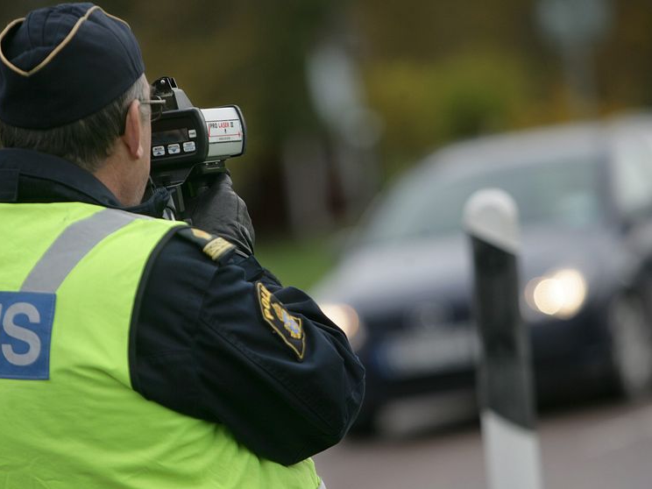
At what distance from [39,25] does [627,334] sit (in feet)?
45.2

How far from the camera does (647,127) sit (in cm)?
2273

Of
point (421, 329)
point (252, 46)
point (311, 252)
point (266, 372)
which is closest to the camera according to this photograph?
point (266, 372)

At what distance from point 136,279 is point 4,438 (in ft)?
1.24

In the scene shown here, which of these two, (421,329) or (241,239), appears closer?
(241,239)

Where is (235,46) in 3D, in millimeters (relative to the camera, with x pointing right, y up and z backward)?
(-2075, 4541, -68827)

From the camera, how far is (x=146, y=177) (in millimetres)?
5139

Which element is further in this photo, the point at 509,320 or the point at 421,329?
the point at 421,329

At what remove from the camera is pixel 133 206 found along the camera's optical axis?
5.03 metres

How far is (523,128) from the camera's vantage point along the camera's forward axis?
69597 millimetres

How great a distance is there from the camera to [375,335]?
58.6ft

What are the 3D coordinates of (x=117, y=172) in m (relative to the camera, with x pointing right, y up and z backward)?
(-0.35, 0.12, -5.01)

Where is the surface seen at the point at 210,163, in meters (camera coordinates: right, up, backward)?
(-0.21, 0.15, -5.50)

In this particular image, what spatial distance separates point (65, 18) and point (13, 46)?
0.35 feet

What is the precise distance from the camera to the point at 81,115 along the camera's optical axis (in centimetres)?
485

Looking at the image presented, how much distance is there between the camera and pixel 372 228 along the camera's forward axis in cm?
2080

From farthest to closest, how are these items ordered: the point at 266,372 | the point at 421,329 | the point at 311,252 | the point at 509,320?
the point at 311,252
the point at 421,329
the point at 509,320
the point at 266,372

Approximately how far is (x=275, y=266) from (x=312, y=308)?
1848 inches

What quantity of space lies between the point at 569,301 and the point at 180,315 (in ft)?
43.9

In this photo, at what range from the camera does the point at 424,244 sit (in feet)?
64.7

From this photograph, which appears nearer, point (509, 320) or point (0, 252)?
point (0, 252)

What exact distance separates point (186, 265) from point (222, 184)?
81cm

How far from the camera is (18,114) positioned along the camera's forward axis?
4917 millimetres
